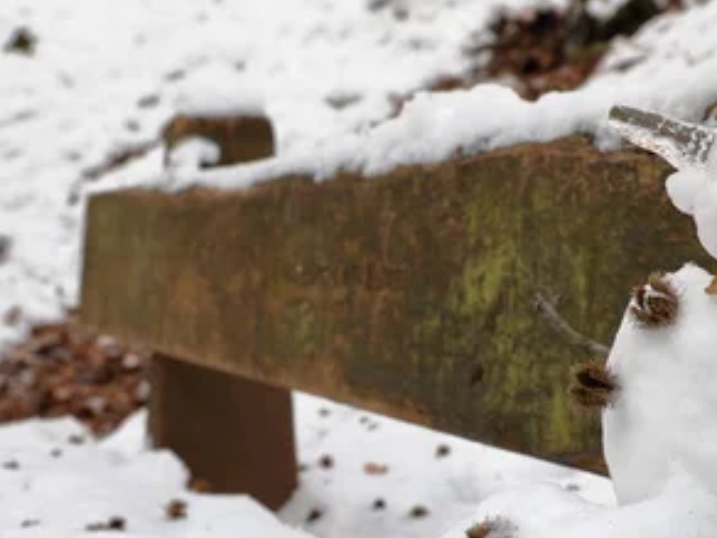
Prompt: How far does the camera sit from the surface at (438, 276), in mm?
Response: about 1059mm

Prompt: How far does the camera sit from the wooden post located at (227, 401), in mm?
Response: about 1933mm

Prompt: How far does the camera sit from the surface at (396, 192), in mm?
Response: about 1115mm

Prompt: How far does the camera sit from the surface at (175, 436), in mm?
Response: about 1916mm

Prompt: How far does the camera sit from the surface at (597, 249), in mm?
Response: about 889mm

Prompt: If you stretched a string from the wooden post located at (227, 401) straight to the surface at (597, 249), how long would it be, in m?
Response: about 1.104m

